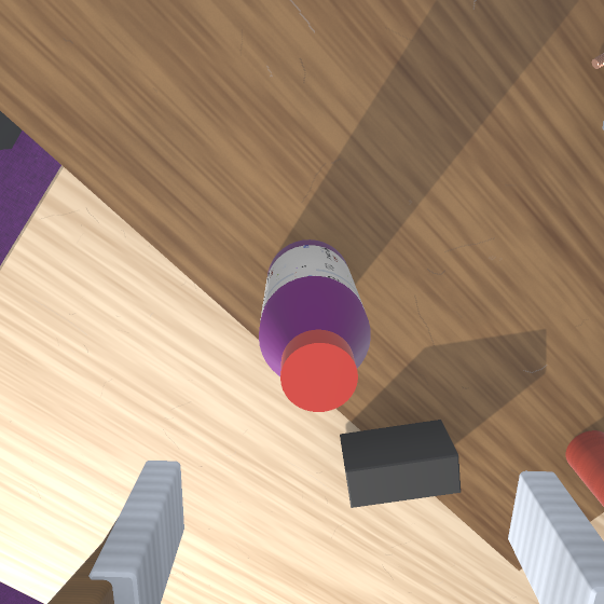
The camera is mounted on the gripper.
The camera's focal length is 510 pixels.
If you measured from the camera, would the spot at <141, 27> or the block at <400, 463> be closer?
Answer:
spot at <141, 27>
Which one is more in the foreground, the spot at <361, 488> or the bottle at <313, 326>?
Answer:
bottle at <313, 326>
The spot at <356, 304> is how far from the camera (cm)? Leave out the unit.
Answer:
22.9
The spot at <221, 503> further away than the spot at <401, 301>?
Answer:
Yes.
Give me the direct distance from the spot at <429, 108> to the bottle at <313, 326>. (Unit: cm) Leave out the unit.
Answer:
15.7
What's the depth of the spot at <88, 152> in this frame (cm)? Leave out the unit.
Answer:
29.2
